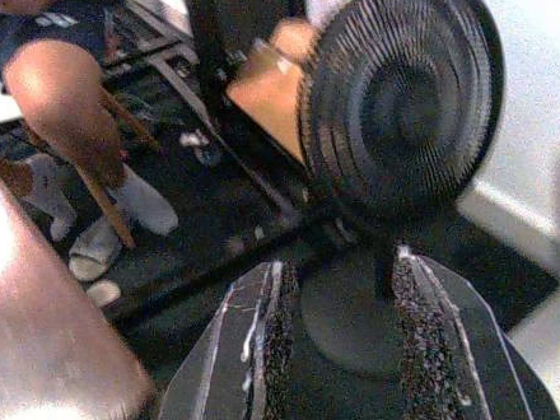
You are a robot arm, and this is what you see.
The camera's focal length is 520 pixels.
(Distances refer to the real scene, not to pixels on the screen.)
### What is the direct line distance between point [434, 50] and point [253, 253]?
Approx. 520 millimeters

### checking depth order, point [284, 29] or point [434, 50] nearer the camera?
Point [434, 50]

### dist point [401, 61] to point [96, 40]?
Approx. 562 millimeters

### What is the distance between point [364, 46] and point [214, 120], measured point to point?
Approx. 680 millimeters

